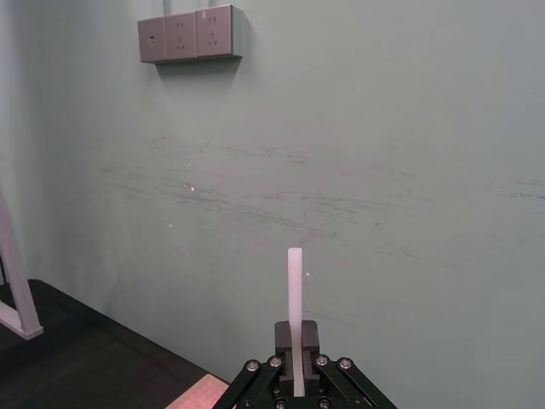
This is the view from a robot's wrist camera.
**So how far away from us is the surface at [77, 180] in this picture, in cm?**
The depth of the surface at [77, 180] is 108.5cm.

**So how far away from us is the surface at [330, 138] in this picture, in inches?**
The surface at [330, 138] has a depth from the camera of 24.4in.

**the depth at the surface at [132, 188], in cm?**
The distance between the lens and the surface at [132, 188] is 94.9cm.

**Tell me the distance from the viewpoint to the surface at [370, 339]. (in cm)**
Relative to the camera, the surface at [370, 339] sits at a depth of 66.7cm.

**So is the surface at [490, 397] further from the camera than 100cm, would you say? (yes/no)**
no

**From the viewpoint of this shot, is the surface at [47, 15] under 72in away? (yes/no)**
yes

